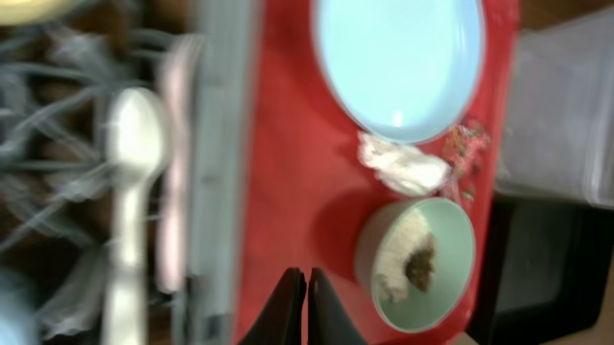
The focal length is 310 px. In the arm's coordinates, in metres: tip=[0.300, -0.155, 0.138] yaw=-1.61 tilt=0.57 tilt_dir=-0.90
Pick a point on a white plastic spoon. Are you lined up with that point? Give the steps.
White plastic spoon: pixel (137, 144)
Going straight down, the gripper lands at: (217, 201)
Error right in the picture ≈ -0.049 m
Error up in the picture ≈ 0.041 m
Picture right, in the arm's axes = (cos(yaw), sin(yaw)) = (cos(-1.61), sin(-1.61)) = (-0.039, -0.999)
Picture up, in the arm's axes = (-sin(yaw), cos(yaw)) = (0.999, -0.039)
Move = error right * picture right + error up * picture up = -0.049 * (-0.039, -0.999) + 0.041 * (0.999, -0.039) = (0.043, 0.047) m
New position = tip + move = (0.300, -0.155) + (0.043, 0.047) = (0.343, -0.108) m
Length of the move = sqrt(0.043^2 + 0.047^2) = 0.064 m
Lined up (within 0.02 m)? 0.064 >= 0.02, so no
